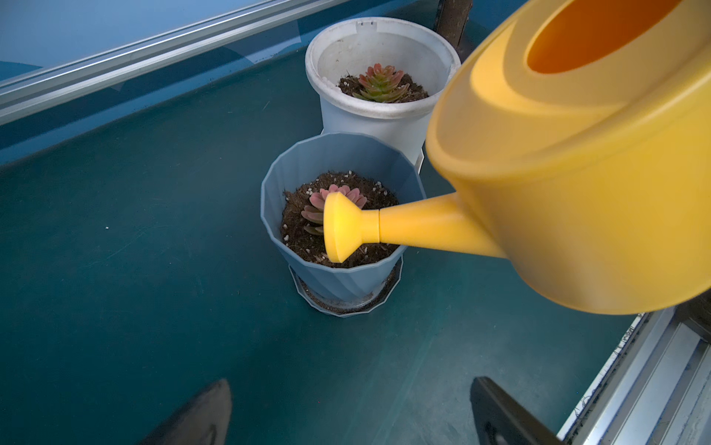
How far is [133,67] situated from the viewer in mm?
364

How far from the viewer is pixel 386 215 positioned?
14.8 centimetres

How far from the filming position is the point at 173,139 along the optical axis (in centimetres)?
40.1

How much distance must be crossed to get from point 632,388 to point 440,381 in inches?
8.06

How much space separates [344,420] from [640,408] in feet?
0.99

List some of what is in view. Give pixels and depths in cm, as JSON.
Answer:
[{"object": "blue pot", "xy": [339, 277], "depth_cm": 18.9}]

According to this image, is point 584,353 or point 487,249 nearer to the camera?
point 487,249

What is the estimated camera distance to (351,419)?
24.2 centimetres

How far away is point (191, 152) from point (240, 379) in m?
0.32

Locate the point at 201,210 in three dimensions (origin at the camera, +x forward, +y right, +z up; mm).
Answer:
(342, -206, 36)

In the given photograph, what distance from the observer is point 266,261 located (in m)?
0.31

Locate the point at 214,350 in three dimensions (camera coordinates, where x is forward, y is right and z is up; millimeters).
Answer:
(265, -146, -111)

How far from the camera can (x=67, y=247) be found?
0.31m

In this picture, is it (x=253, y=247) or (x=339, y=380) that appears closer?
(x=339, y=380)

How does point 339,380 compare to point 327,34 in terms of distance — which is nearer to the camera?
point 339,380

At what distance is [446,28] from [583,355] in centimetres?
56.9

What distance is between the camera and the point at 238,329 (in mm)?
276

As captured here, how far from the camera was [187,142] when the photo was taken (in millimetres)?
398
